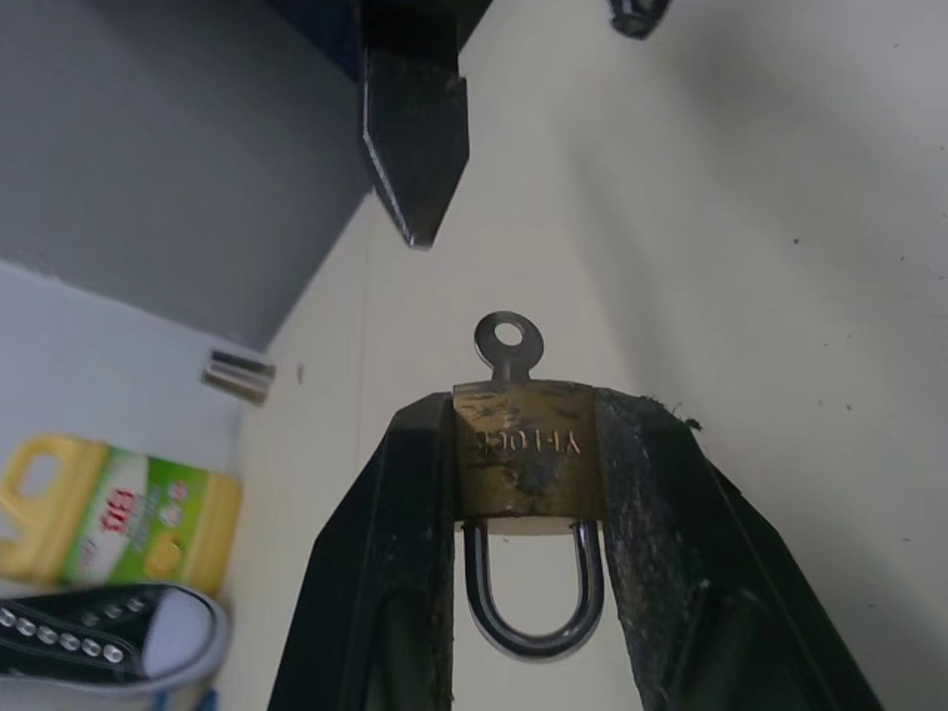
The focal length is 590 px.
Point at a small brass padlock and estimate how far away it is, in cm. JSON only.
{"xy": [528, 458], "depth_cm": 8.7}
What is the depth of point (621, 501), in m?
0.080
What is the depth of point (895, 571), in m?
0.125
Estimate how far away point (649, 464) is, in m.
0.069
